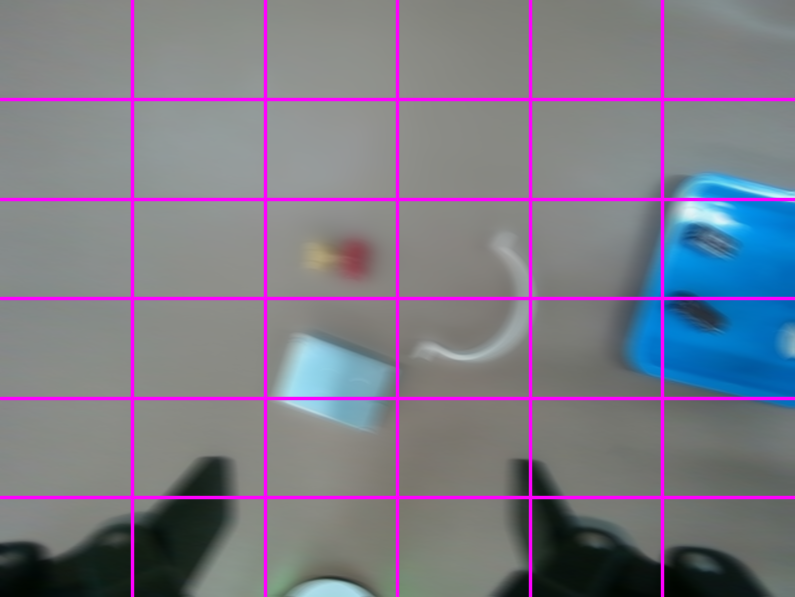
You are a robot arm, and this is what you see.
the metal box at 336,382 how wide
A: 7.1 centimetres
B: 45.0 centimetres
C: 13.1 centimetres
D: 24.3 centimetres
C
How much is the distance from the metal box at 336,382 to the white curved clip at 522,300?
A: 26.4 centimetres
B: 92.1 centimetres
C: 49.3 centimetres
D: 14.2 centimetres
A
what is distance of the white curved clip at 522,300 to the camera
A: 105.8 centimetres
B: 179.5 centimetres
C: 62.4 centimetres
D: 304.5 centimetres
C
